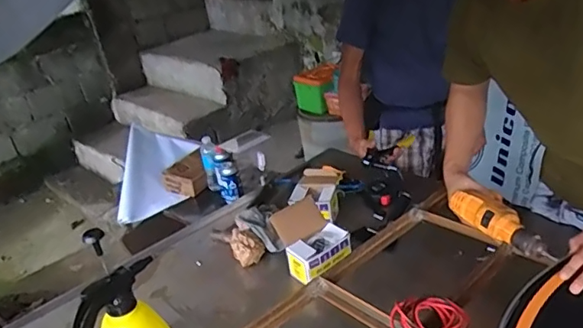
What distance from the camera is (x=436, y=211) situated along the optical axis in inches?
49.70

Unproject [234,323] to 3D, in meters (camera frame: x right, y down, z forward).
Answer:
(-0.120, 0.335, 1.115)

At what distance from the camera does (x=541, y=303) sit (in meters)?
0.83

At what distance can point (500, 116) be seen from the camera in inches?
87.30

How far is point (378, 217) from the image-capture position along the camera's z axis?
1.41m

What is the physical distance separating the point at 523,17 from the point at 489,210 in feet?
1.24

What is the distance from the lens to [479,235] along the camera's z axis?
4.037 feet

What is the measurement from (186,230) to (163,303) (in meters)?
0.29

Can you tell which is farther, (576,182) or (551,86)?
(576,182)

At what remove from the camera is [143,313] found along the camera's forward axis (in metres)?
0.92

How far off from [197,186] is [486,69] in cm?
127.3

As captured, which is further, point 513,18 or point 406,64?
point 406,64

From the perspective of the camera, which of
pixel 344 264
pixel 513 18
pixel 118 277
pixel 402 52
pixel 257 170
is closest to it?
pixel 118 277

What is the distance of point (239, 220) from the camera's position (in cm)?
136.3

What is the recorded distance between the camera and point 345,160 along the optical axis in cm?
172.7

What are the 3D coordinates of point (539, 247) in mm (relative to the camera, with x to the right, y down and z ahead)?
(453, 152, 948)

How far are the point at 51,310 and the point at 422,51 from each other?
1.26m

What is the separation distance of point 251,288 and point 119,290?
0.41m

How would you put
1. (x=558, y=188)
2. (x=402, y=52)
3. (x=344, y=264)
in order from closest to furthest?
(x=344, y=264) < (x=558, y=188) < (x=402, y=52)

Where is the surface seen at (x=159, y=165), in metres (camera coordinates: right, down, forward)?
(-0.542, 0.006, 2.168)

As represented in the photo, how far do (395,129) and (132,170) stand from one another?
1.05 metres

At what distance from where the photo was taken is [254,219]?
4.605ft
